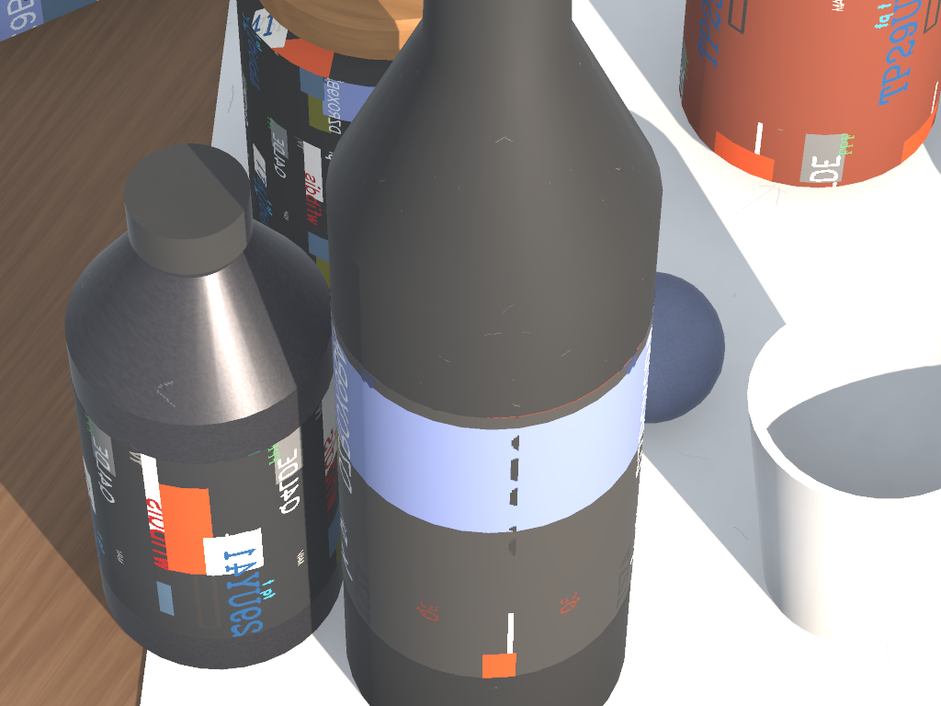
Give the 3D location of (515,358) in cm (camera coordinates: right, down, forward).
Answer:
(1.0, 0.1, 71.6)

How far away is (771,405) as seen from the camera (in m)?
0.85

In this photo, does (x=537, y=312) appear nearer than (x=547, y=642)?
Yes

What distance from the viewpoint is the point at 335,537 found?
860mm

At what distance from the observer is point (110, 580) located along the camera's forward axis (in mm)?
861

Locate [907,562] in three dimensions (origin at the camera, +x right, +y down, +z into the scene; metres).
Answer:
(0.113, 0.054, 0.835)

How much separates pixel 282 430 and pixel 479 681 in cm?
8.5

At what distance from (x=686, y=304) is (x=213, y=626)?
0.523ft

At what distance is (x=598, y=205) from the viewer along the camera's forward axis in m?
0.70

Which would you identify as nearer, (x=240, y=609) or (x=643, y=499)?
(x=240, y=609)

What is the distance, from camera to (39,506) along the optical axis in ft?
2.96

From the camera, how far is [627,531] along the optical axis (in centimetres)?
80.8

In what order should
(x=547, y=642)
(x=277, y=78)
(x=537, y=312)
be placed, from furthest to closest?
(x=277, y=78) → (x=547, y=642) → (x=537, y=312)

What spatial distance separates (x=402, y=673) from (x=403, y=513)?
0.238 feet

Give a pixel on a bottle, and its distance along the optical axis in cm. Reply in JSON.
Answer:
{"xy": [207, 419], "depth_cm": 78.1}

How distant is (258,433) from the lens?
2.593 ft

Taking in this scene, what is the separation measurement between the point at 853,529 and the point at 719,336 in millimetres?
99

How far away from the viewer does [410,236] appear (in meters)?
0.70
